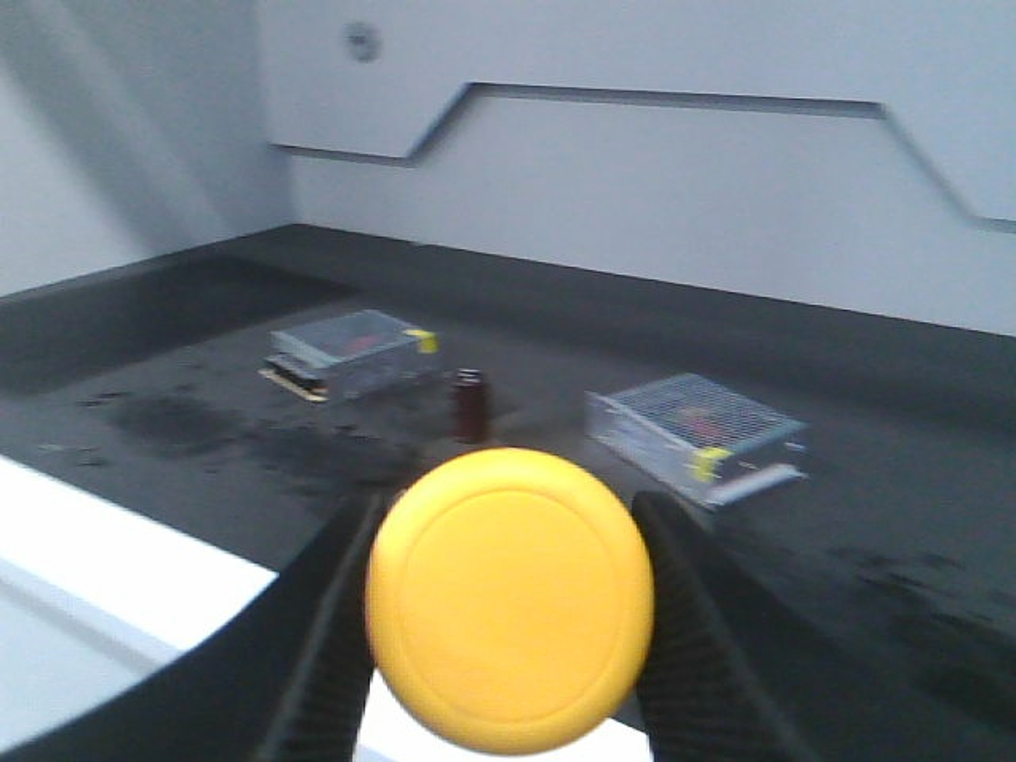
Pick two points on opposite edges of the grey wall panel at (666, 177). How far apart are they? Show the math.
True span ~ 21.6 cm
Endpoints: (651, 277), (677, 110)
Apparent span = sqrt((677 - 651)**2 + (277 - 110)**2) = 169 px
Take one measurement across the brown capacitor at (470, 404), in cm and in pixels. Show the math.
True span ~ 5.6 cm
Endpoints: (470, 370), (470, 442)
Apparent span = 442 - 370 = 72 px
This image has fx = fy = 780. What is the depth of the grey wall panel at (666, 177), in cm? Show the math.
Distance from the camera = focal length * true span / apparent span = 780 * 21.6 / 169 = 99.7 cm
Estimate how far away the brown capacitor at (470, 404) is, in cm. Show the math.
Distance from the camera = focal length * true span / apparent span = 780 * 5.6 / 72 = 60.7 cm
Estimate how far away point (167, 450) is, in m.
0.587
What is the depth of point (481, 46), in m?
1.027
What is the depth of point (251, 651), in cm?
7.6
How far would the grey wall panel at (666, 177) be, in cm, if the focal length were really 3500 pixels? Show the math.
Distance from the camera = focal length * true span / apparent span = 3500 * 21.6 / 169 = 447.3 cm
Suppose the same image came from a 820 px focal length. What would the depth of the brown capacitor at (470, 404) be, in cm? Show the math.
Distance from the camera = focal length * true span / apparent span = 820 * 5.6 / 72 = 63.8 cm
